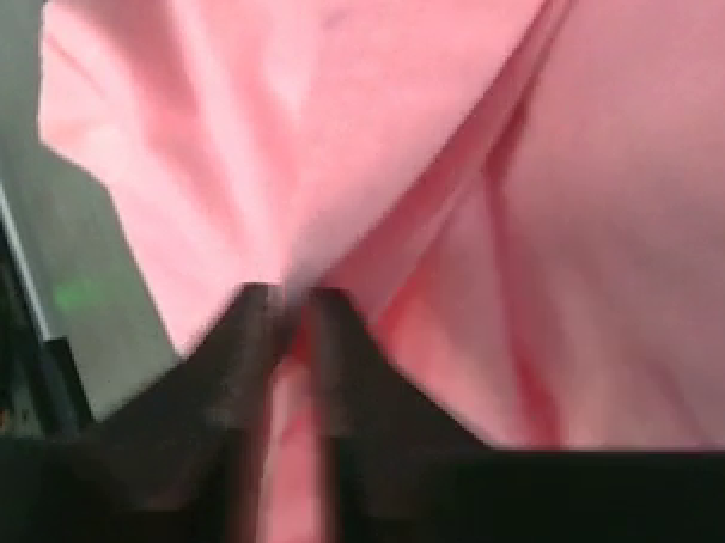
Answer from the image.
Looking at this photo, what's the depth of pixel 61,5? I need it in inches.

Estimated at 9.7 in.

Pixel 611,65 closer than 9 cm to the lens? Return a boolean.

false

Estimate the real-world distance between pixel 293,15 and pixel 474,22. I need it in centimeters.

They're about 5.5 cm apart.

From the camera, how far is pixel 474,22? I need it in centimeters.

I'd estimate 14.6 cm.

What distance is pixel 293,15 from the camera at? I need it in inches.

It's 7.4 in away.

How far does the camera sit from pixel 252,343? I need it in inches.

About 4.5 in.

